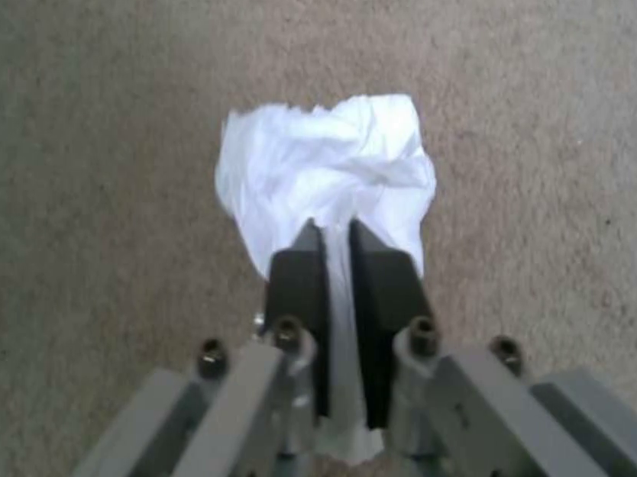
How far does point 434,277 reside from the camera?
157 mm

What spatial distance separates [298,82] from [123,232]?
0.084 m

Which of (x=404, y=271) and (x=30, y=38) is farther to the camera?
(x=30, y=38)

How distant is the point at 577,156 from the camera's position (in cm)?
18.2

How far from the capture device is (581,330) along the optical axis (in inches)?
6.52

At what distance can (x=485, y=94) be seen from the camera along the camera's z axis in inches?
7.02

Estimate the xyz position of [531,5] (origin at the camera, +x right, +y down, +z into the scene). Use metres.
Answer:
(0.108, -0.088, 0.193)

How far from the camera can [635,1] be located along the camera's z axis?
0.677ft

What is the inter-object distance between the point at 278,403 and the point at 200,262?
0.077 metres

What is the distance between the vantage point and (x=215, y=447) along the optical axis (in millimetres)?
59

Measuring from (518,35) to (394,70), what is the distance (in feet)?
0.225

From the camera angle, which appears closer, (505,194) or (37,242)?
(37,242)

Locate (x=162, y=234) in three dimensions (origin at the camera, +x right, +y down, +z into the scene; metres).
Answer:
(-0.060, -0.001, 0.140)

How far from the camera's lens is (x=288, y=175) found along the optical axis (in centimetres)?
13.8

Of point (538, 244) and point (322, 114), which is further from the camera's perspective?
point (538, 244)

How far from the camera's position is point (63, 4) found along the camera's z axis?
0.486 feet

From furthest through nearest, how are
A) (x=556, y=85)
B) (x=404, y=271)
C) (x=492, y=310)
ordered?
1. (x=556, y=85)
2. (x=492, y=310)
3. (x=404, y=271)

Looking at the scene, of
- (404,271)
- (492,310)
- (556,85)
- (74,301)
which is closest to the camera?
(404,271)

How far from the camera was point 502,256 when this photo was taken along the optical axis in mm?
165

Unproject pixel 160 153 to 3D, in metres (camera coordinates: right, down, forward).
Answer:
(-0.063, -0.025, 0.145)

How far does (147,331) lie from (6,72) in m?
0.095

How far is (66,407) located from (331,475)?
0.095 m

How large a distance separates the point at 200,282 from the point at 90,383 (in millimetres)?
46
